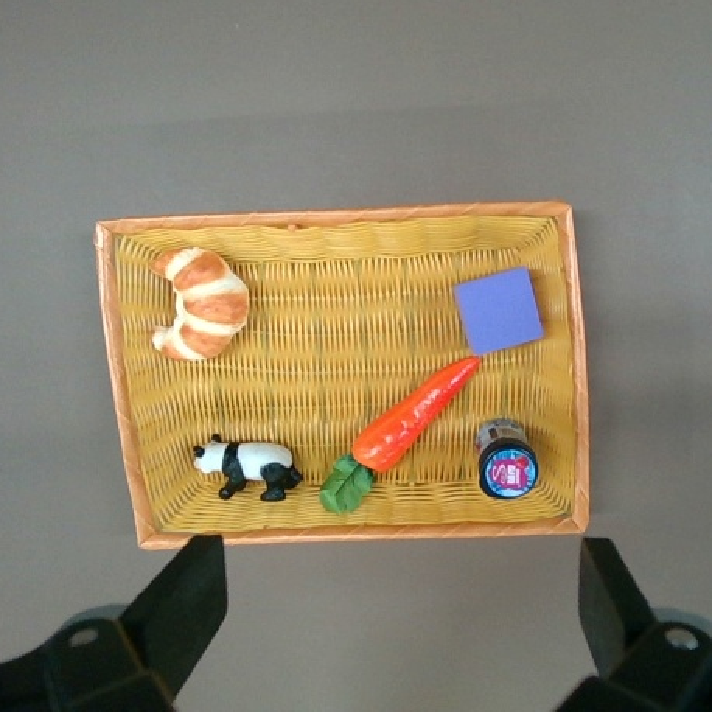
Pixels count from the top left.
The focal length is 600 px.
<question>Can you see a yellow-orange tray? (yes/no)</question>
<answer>yes</answer>
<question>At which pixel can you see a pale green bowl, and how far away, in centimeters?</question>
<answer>I can't tell, because I don't see any pale green bowl.</answer>
